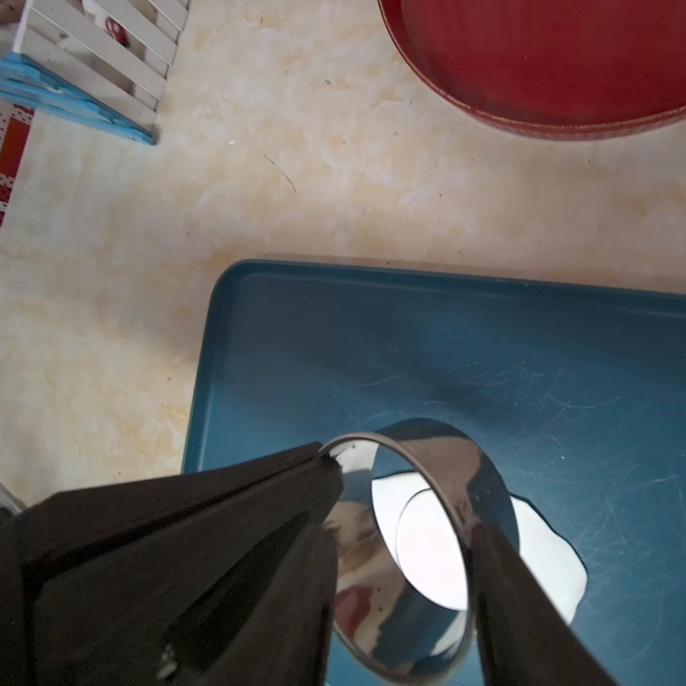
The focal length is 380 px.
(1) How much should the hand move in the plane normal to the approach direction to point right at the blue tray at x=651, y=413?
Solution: You'd move 133 millimetres to the right and 36 millimetres down.
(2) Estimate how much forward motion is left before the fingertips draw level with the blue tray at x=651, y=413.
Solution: About 103 millimetres along the axis.
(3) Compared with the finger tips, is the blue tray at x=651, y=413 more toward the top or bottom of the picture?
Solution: The blue tray at x=651, y=413 is closer to the top edge than the finger tips.
